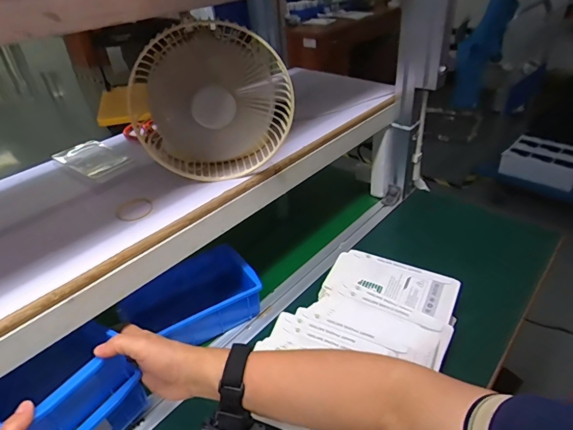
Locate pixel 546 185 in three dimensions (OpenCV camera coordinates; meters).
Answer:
(1.162, -0.133, 1.779)

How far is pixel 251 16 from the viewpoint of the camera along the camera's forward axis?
0.903 metres

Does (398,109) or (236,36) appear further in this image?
(398,109)

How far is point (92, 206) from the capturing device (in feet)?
1.955

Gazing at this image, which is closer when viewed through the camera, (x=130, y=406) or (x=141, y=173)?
(x=130, y=406)

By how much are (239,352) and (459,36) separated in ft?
7.974

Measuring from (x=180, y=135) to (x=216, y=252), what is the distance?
20.4 cm

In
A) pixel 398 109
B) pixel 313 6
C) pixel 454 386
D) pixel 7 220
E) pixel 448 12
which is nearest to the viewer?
pixel 454 386

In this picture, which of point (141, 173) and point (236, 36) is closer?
point (236, 36)

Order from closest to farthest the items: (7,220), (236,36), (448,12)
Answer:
(236,36) → (7,220) → (448,12)

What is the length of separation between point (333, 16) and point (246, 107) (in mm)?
2418

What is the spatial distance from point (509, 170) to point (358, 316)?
63.35 inches

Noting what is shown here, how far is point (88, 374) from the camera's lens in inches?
16.48

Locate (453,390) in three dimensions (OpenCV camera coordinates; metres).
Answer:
(0.150, 0.157, 0.357)

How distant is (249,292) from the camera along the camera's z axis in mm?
601

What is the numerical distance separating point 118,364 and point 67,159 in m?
0.318

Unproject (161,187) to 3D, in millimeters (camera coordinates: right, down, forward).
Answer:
(-186, -41, 594)

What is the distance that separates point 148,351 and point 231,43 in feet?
1.209

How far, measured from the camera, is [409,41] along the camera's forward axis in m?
0.691

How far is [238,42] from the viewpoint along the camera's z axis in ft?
1.597

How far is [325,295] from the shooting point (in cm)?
61.8

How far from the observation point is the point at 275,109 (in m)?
0.536

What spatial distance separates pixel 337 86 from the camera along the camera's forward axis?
89.0 centimetres
